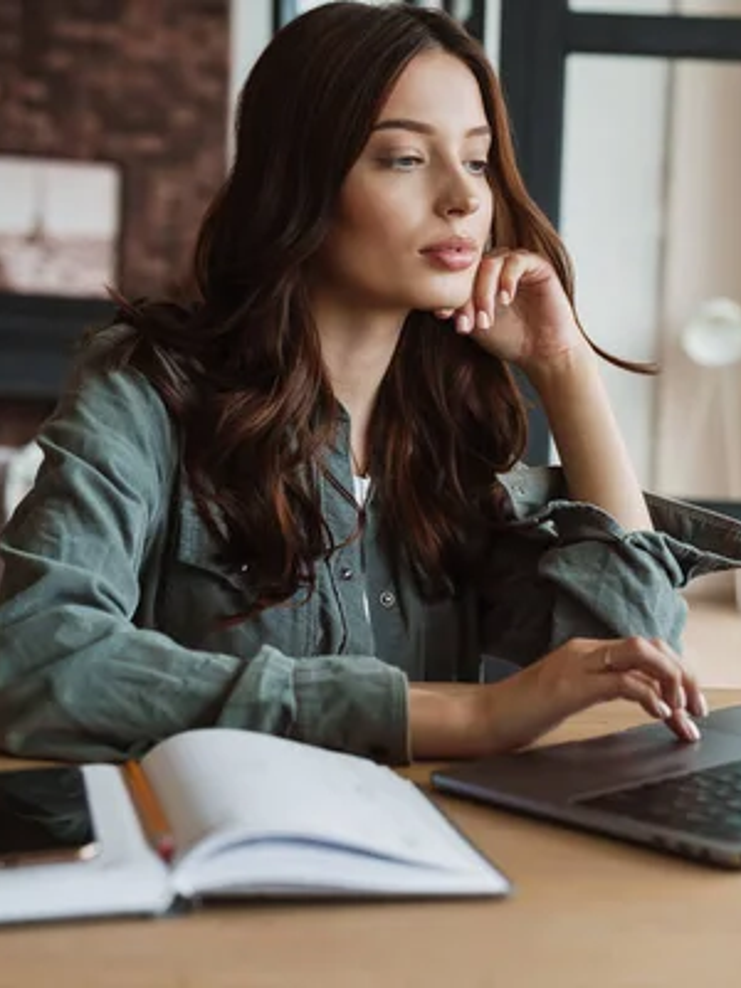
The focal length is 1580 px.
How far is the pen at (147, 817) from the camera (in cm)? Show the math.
Edges: (129, 761), (169, 861)
True span across the line of sight ≈ 5.5 cm
Span in pixels = √((169 − 129)² + (861 − 761)²) = 108 px
Depth = focal length × true span ÷ span in pixels = 1580 × 5.5 ÷ 108 = 80.5 cm
